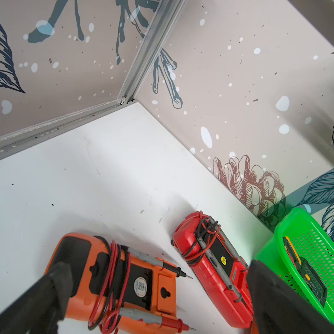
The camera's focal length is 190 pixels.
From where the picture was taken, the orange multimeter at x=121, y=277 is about 0.225 meters away.
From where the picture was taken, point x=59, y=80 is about 0.349 meters away.
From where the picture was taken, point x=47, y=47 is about 0.286 meters away.
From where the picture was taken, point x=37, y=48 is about 0.273 meters away.
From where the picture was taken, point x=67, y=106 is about 0.418 meters away.
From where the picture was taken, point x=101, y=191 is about 0.322 meters away.
